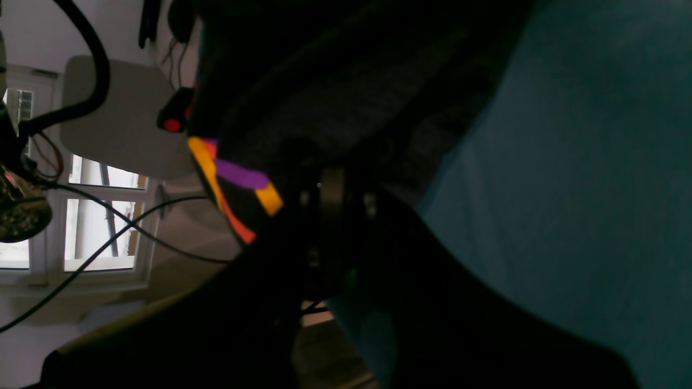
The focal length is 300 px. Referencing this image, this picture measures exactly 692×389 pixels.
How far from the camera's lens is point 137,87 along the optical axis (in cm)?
103.3

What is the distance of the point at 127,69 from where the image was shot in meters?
1.01
